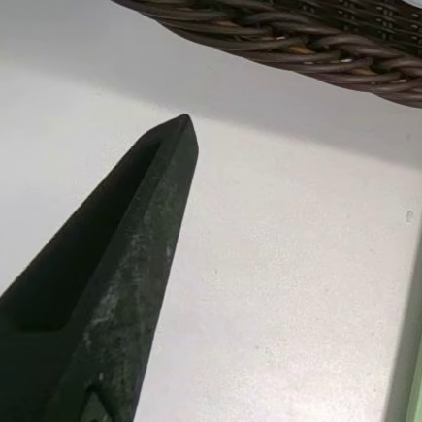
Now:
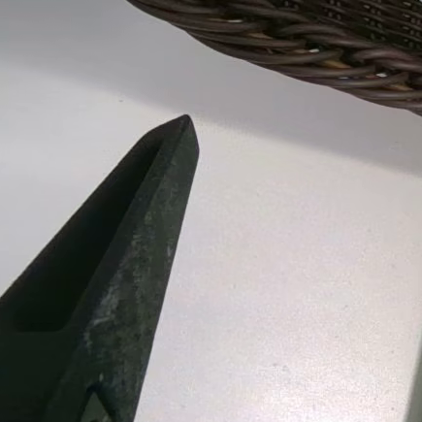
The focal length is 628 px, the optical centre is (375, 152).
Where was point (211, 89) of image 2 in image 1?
[183, 78]
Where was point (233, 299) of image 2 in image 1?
[215, 284]
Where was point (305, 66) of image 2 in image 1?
[271, 52]
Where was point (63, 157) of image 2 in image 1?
[46, 149]
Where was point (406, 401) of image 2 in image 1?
[388, 382]
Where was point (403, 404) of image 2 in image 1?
[384, 385]
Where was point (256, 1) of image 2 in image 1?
out of view
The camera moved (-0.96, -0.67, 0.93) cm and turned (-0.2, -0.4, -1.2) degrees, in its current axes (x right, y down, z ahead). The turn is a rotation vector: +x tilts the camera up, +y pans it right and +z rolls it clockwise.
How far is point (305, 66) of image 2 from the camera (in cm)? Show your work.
Match in image 1: (271, 52)
Lens distortion: small
Corrected for the turn = (271, 52) rotated by (0.2, 0.4, 1.2) degrees = (278, 48)
Shift in x = 278 − 305 = -27 px
Pixels from centre = 278 − 375 = -97 px
Depth = (focal length × move right − pixels from centre × move ahead) / shift = (628 × (-0.96) − (-97) × 0.93) / (-27) = (-602.88 − (-90.21)) / (-27) = -512.67 / (-27) = 19.0 cm
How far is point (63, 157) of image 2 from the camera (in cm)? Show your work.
Match in image 1: (46, 149)
Lens distortion: small
Corrected for the turn = (46, 149) rotated by (0.2, 0.4, 1.2) degrees = (52, 140)
Shift in y = 140 − 157 = -17 px
Pixels from centre = 140 − 152 = -12 px
Depth = (focal length × move down − pixels from centre × move ahead) / shift = (628 × (-0.67) − (-12) × 0.93) / (-17) = (-420.76 − (-11.16)) / (-17) = -409.6 / (-17) = 24.1 cm
